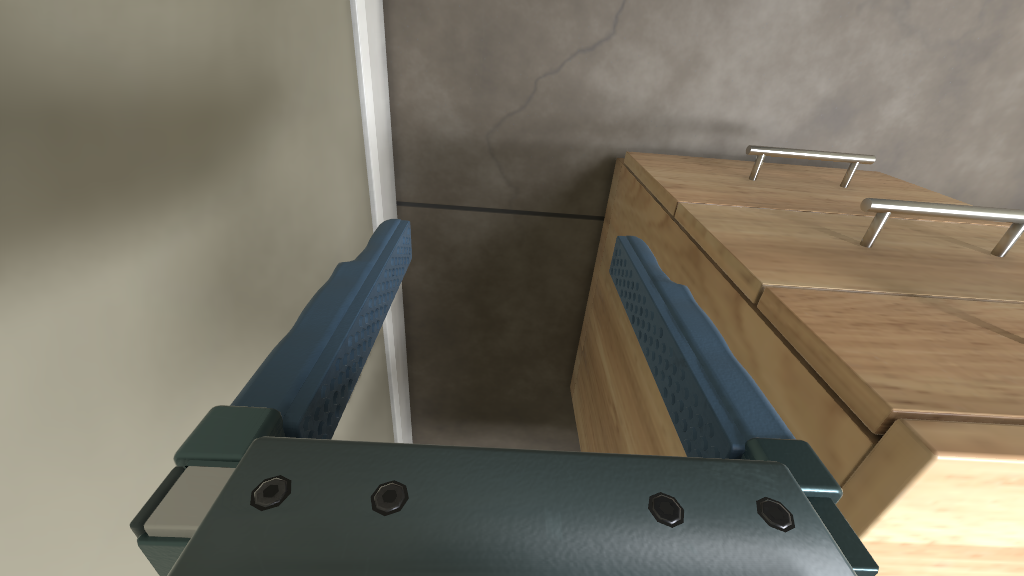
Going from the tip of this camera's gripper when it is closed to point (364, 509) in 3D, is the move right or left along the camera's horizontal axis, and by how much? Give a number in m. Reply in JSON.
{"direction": "left", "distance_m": 0.019}

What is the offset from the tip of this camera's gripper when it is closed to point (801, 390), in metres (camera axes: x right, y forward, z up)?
(0.177, 0.087, -0.080)

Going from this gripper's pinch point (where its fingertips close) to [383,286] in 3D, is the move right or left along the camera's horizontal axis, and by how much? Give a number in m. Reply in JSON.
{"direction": "left", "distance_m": 0.040}

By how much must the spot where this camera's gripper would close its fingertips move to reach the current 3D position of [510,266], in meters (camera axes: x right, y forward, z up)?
(-0.003, 0.640, 0.025)

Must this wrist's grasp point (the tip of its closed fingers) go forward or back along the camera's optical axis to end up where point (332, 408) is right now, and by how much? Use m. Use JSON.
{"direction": "back", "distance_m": 0.075}

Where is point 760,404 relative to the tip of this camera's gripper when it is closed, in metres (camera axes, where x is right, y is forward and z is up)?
(0.053, -0.079, -0.041)

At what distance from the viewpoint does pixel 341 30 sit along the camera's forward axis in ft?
1.595

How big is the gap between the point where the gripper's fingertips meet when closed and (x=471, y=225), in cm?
60.9

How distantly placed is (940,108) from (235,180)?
981 millimetres

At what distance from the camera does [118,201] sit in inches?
8.50

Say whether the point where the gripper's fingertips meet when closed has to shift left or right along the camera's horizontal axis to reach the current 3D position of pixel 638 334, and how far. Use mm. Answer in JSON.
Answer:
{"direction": "right", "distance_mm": 40}

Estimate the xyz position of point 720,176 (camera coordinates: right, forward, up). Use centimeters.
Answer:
(28.3, 56.3, 15.1)

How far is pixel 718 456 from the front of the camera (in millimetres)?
83

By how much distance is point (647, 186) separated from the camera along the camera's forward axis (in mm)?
549

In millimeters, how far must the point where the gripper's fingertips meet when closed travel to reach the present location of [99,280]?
212

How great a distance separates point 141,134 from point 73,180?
49 millimetres

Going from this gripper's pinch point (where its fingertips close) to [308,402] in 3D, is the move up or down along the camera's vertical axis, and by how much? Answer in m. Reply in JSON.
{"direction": "down", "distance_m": 0.039}

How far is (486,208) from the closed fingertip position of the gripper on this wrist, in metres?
0.595

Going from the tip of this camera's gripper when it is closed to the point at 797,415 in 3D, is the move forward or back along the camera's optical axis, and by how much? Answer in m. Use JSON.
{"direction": "forward", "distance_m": 0.089}

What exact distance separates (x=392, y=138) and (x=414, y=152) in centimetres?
4.0
